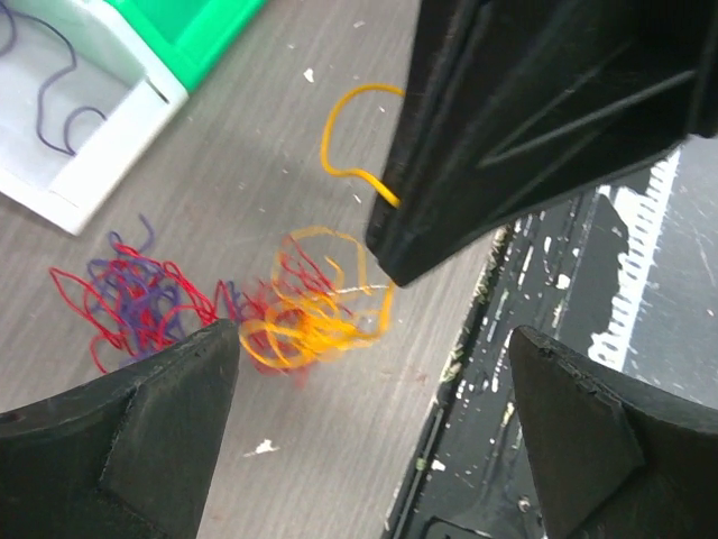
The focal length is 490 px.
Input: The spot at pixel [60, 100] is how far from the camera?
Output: approximately 34.1 centimetres
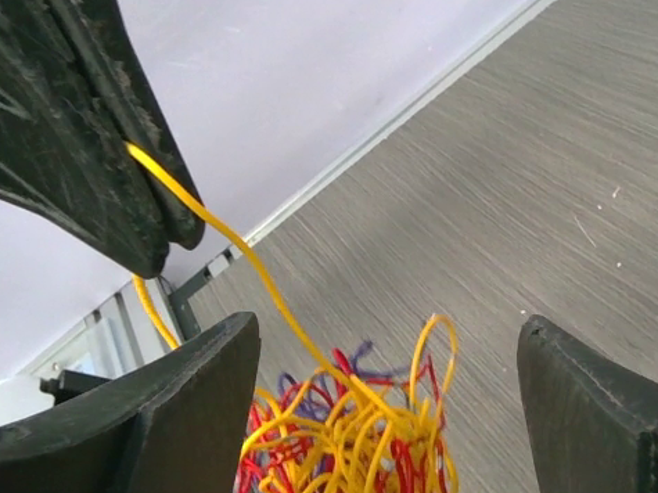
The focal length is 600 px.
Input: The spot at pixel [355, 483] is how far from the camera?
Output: approximately 16.8 centimetres
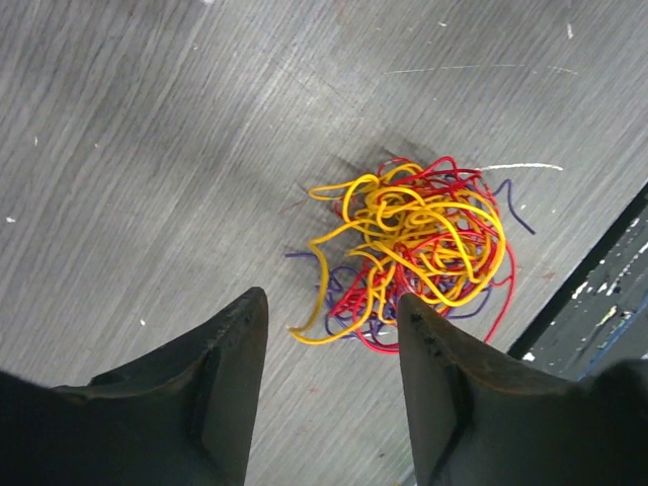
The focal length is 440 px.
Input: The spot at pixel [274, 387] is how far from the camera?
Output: approximately 25.8 centimetres
